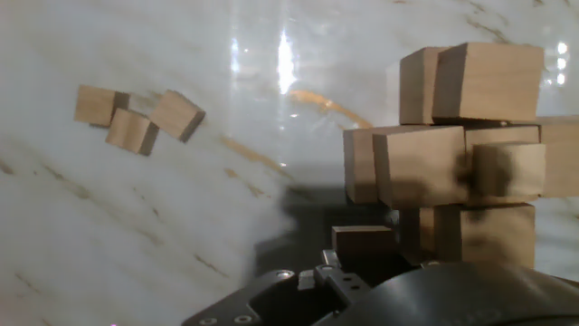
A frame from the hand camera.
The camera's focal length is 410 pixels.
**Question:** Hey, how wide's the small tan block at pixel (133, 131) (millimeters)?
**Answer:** 36

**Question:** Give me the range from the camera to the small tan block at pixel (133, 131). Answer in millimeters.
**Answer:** 337

